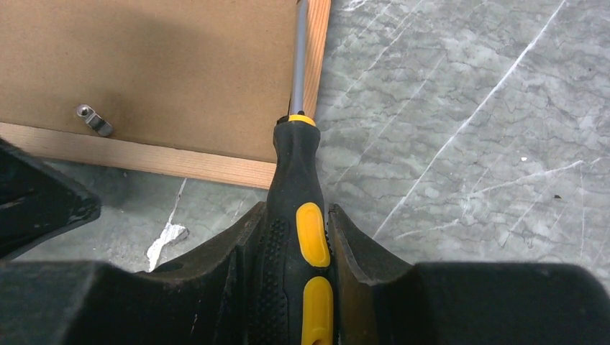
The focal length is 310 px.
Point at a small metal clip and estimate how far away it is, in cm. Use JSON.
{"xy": [85, 113], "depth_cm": 17.5}
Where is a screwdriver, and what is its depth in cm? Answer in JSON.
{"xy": [290, 315], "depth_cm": 9.2}
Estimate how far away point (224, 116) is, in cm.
18.4
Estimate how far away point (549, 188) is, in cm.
22.0
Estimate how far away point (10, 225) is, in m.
0.124
